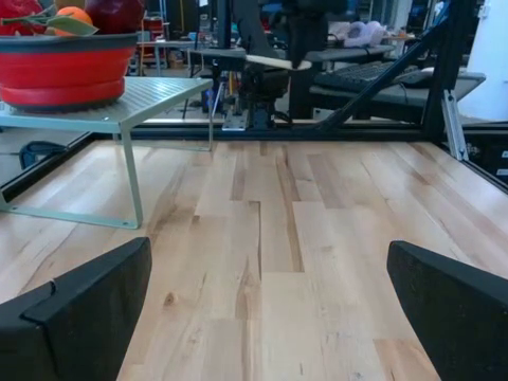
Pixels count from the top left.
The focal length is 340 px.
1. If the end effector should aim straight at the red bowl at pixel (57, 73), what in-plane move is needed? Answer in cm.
22.2 left; 5.2 up
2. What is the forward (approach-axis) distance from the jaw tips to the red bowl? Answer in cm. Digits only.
31.9
